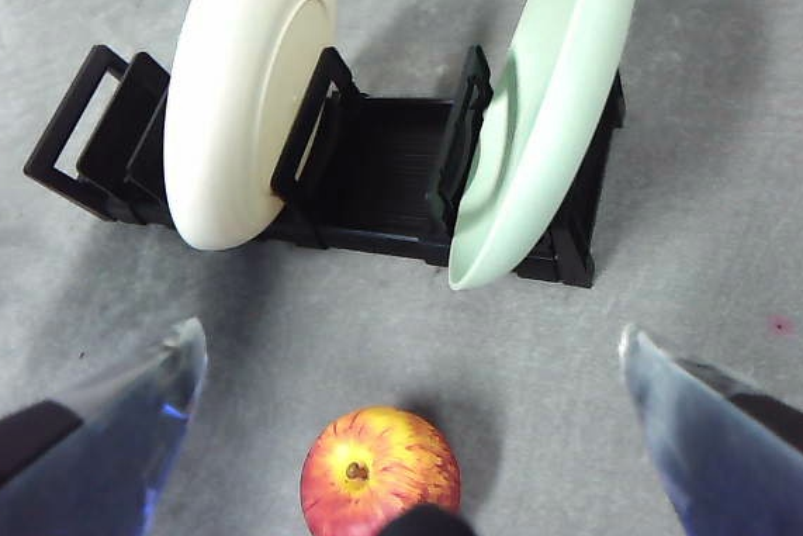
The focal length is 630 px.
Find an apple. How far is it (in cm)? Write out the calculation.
Pixel: (378, 477)
Opposite edges: (303, 515), (444, 438)
Size in pixels = √((444 − 303)² + (515 − 438)²) = 161 px
Physical size ≈ 7.2 cm
Distance = focal length × physical size / size in pixels = 630 × 7.2 / 161 = 28.2 cm
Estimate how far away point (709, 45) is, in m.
0.387
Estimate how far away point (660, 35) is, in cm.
40.4
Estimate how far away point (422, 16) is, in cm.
49.1
